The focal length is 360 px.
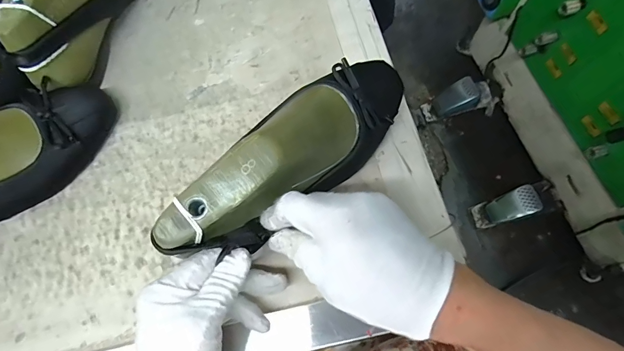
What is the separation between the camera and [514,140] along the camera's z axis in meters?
1.192

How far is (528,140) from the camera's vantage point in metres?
1.150

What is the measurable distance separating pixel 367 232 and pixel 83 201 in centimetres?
28.6

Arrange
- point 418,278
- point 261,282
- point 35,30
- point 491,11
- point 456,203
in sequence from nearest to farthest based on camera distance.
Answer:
1. point 418,278
2. point 261,282
3. point 35,30
4. point 491,11
5. point 456,203

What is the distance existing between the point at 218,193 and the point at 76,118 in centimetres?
20.3

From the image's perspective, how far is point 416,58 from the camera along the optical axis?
139.6 centimetres

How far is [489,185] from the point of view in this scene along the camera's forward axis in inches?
49.13

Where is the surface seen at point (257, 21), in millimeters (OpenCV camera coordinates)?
(-63, -178, 421)

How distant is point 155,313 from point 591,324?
1299 millimetres

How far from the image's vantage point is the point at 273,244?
26.2cm

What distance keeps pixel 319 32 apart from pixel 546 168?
3.284ft

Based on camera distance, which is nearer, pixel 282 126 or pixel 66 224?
pixel 282 126

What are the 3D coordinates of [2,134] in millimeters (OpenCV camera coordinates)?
(-270, -36, 318)

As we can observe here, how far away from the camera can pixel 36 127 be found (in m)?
0.335

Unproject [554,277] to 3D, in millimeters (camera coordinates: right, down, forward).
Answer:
(734, 308, 1104)

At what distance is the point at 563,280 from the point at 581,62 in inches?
25.08

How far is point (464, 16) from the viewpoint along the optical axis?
1304 millimetres

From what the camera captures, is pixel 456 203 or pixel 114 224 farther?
pixel 456 203

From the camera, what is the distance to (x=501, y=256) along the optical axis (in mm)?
1159

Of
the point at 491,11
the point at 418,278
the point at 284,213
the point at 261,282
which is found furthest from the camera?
the point at 491,11

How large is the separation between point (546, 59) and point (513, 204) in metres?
0.424

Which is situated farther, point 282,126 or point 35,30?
point 35,30

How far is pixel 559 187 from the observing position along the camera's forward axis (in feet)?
3.520
